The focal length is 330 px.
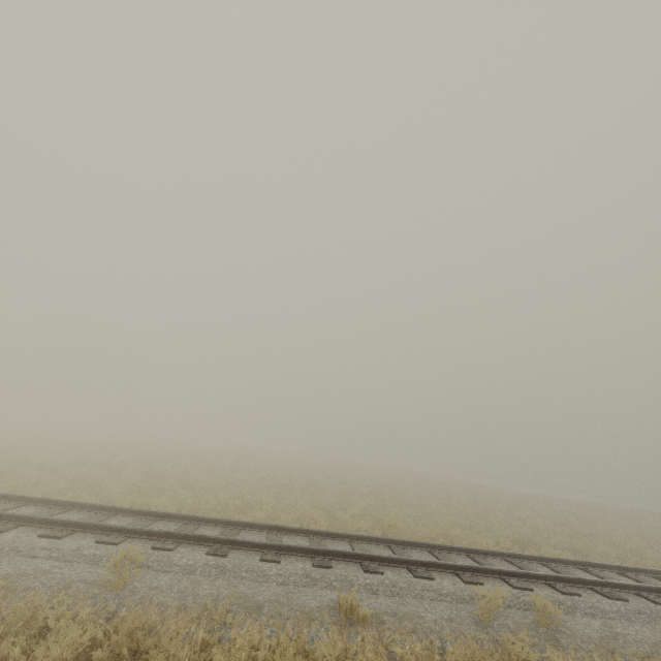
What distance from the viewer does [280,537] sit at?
27.0ft

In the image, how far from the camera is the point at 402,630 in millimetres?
5273

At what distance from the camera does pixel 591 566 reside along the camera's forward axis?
29.9ft

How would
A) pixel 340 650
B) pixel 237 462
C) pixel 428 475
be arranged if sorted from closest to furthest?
pixel 340 650
pixel 237 462
pixel 428 475

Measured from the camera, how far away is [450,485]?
1273 inches

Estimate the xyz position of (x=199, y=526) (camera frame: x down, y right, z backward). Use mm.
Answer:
(5006, -3342, -8453)

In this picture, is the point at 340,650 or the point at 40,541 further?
the point at 40,541

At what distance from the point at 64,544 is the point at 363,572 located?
19.1 feet

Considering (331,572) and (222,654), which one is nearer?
(222,654)

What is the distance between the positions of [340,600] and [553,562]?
722 centimetres

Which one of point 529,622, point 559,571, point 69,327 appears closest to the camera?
point 529,622

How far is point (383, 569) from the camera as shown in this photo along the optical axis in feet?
23.4

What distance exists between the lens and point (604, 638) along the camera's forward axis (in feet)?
18.9

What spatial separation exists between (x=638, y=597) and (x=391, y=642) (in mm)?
6801

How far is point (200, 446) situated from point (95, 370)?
99.6 ft

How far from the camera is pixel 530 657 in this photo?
4883mm

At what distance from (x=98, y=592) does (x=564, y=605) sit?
8586mm

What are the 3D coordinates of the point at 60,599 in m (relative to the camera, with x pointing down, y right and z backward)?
(3.84, -3.86, -4.72)

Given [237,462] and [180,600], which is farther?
[237,462]

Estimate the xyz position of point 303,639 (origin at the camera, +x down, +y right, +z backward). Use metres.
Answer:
(4.38, -0.39, -4.68)
